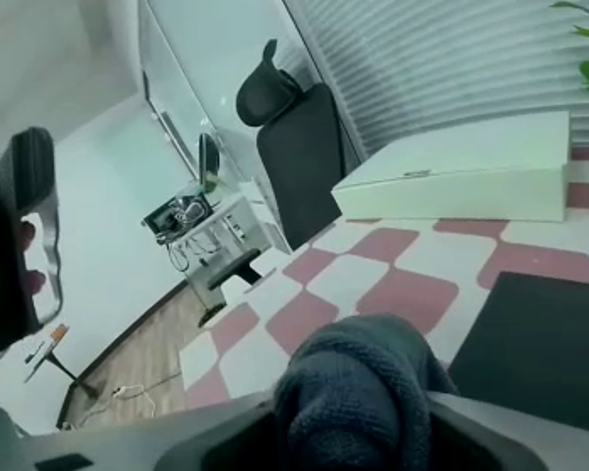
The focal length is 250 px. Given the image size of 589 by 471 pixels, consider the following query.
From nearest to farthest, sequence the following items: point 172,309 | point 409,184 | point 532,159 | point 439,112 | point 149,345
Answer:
1. point 532,159
2. point 409,184
3. point 439,112
4. point 149,345
5. point 172,309

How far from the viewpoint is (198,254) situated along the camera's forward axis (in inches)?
104.93

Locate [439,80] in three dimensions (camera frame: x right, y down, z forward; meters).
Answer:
(0.276, -0.325, 0.424)

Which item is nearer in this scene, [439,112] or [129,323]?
[439,112]

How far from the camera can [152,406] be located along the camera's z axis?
1.57m

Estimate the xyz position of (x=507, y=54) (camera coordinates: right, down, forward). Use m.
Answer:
(0.334, -0.321, 0.290)

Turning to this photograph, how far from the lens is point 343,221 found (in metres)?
0.43

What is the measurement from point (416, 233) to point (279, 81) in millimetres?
549

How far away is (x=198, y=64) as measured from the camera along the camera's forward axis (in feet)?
4.09

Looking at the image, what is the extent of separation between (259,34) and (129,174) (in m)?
3.00

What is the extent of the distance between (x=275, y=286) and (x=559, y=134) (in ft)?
1.31

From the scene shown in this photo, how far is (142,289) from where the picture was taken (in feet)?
10.41

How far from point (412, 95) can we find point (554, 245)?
480 millimetres

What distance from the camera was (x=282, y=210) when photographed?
0.97m

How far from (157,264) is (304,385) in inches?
143.72

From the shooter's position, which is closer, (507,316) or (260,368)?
(507,316)

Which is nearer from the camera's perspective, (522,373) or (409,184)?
(522,373)

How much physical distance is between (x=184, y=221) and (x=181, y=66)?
0.96 meters

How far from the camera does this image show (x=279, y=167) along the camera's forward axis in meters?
0.88

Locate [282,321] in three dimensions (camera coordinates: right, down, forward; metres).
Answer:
(-0.015, 0.092, 0.267)

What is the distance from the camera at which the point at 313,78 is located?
0.68 metres

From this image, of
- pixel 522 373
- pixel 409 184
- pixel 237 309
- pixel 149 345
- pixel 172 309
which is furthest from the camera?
pixel 172 309

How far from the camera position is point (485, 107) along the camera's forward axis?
1.232ft
